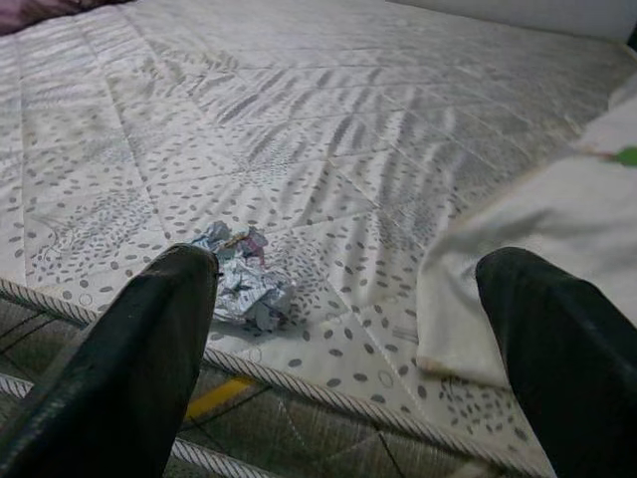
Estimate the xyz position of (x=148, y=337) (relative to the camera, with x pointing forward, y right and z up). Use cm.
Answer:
(6.3, -2.6, -1.6)

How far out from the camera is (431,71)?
77.3cm

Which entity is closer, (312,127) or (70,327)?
(70,327)

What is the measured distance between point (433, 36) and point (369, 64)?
344mm

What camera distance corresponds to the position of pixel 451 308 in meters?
0.280

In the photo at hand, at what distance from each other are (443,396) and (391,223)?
0.569 ft

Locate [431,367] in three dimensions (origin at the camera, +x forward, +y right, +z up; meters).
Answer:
(0.258, 0.073, -0.085)

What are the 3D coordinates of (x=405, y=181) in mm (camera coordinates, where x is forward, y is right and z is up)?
(445, 97, 59)

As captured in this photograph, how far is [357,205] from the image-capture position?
1.309 feet

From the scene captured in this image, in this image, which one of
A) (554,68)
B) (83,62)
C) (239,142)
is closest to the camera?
(239,142)

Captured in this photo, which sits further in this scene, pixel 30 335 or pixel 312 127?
pixel 312 127

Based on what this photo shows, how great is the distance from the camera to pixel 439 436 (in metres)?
0.233

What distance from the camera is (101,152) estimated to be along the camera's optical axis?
420mm

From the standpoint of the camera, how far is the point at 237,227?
13.81 inches

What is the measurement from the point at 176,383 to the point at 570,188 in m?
0.268

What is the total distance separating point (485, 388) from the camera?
0.254 metres

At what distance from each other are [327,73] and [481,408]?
591 mm

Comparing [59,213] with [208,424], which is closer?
[208,424]

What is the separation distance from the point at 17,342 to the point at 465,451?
29.3cm

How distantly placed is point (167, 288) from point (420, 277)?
0.250m

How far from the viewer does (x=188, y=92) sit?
1.851 feet

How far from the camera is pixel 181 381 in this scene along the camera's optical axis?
3.08 inches

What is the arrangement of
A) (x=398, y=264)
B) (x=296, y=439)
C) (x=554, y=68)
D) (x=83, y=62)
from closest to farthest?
1. (x=296, y=439)
2. (x=398, y=264)
3. (x=83, y=62)
4. (x=554, y=68)
